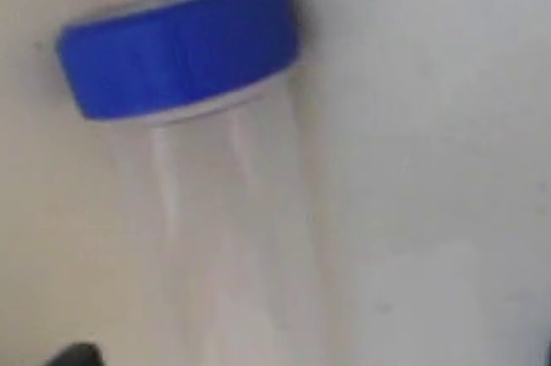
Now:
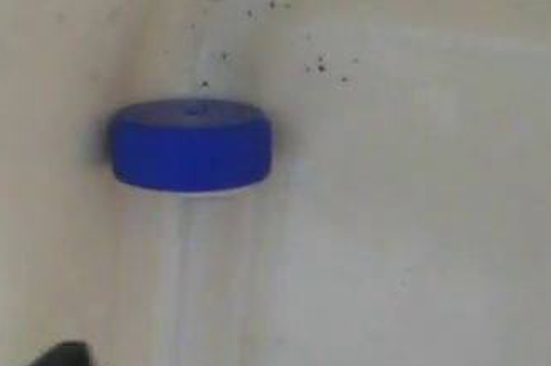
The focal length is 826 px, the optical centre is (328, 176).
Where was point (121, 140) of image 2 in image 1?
moved
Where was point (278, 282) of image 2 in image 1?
out of view
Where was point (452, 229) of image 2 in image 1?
out of view
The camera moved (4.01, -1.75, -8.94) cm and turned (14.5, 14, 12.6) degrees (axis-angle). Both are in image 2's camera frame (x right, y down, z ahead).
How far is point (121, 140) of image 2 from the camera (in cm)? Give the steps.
Match in image 1: it moved, so can't triangulate
Estimated depth ≈ 17.3 cm
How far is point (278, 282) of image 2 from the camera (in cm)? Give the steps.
Match in image 1: out of view, so can't triangulate
Estimated depth ≈ 19.7 cm
